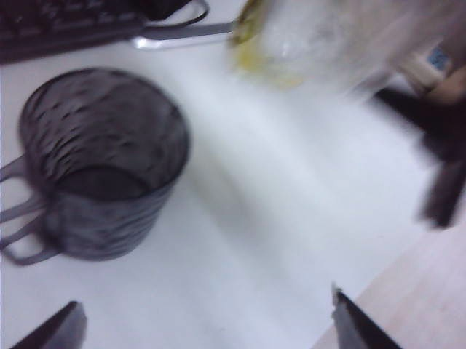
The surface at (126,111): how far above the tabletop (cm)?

Approximately 6.4 cm

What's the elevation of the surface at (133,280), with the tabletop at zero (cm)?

Approximately 0.0 cm

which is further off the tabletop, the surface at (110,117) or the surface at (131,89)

The surface at (131,89)

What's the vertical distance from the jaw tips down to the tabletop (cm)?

Approximately 14.0 cm

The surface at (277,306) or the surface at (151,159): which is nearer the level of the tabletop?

The surface at (277,306)

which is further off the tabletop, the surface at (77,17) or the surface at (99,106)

The surface at (99,106)

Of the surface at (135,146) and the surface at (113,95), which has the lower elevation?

The surface at (135,146)

